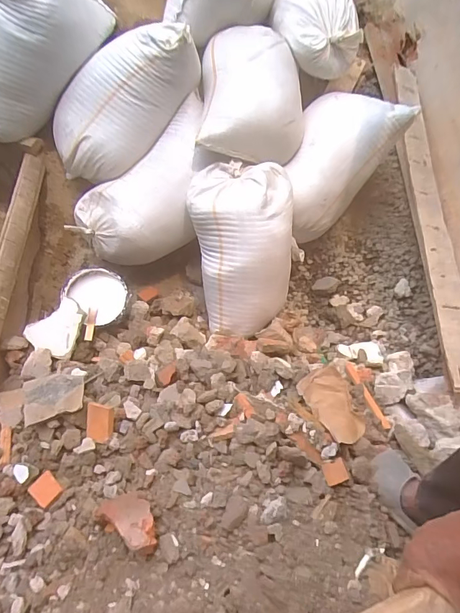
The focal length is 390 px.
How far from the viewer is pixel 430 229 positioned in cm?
128.5

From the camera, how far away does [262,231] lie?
3.416 feet

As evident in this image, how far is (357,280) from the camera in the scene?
1.390 m

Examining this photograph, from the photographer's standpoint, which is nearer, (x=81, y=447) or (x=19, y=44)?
(x=81, y=447)

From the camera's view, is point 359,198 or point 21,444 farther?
point 359,198

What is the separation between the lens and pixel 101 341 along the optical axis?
113.8 cm

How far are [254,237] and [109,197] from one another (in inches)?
17.76

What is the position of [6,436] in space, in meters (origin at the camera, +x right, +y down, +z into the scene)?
(-0.497, 0.290, 0.876)

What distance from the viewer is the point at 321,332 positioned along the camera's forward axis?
1.254 metres

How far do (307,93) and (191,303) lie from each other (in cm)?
80.6

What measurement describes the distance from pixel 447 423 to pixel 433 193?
791mm

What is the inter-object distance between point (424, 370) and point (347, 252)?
475 mm

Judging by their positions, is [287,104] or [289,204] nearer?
[289,204]

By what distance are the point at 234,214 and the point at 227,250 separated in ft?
0.323

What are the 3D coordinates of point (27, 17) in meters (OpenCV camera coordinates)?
(-0.502, -0.718, 0.977)

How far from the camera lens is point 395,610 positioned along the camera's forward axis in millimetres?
328

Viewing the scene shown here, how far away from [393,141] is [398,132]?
0.030 m

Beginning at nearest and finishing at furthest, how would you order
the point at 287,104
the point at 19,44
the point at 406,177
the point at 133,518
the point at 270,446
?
the point at 133,518 < the point at 270,446 < the point at 19,44 < the point at 287,104 < the point at 406,177

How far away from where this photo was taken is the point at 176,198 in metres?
1.164

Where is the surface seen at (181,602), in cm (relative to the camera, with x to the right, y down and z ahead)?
(-7.8, 47.7, 63.6)

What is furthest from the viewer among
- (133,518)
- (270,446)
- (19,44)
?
(19,44)

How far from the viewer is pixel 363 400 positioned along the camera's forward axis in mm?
1044

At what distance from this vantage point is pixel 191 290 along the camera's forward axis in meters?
1.371
